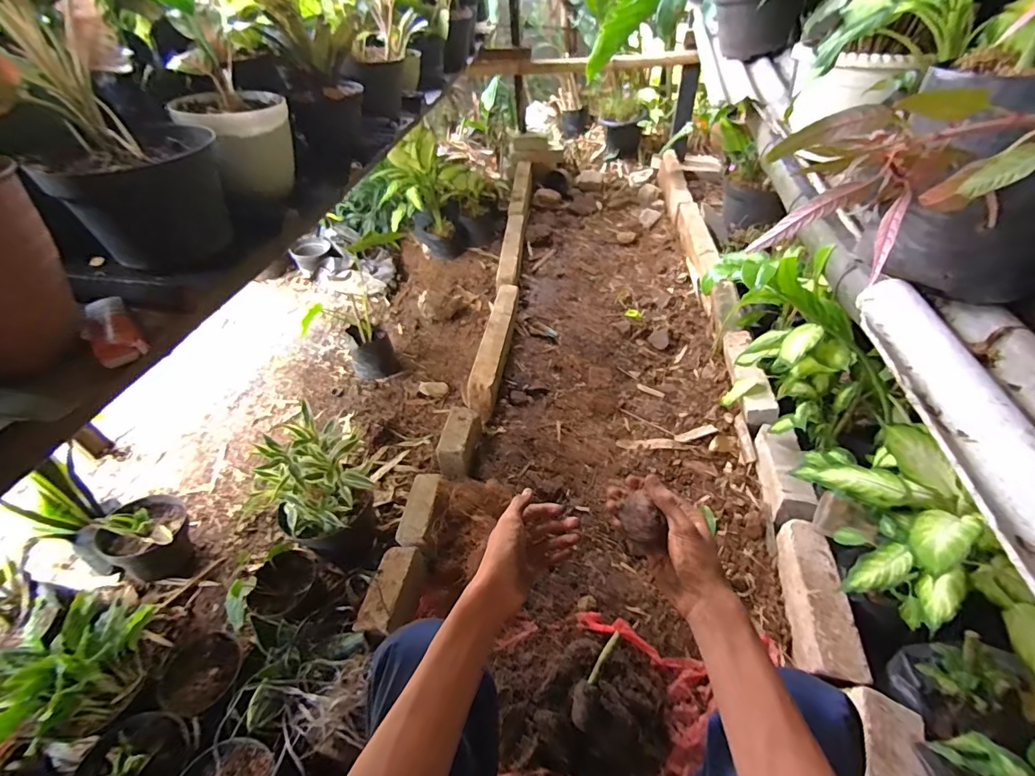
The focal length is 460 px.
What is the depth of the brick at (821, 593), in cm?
93.7
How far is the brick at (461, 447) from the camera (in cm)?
128.8
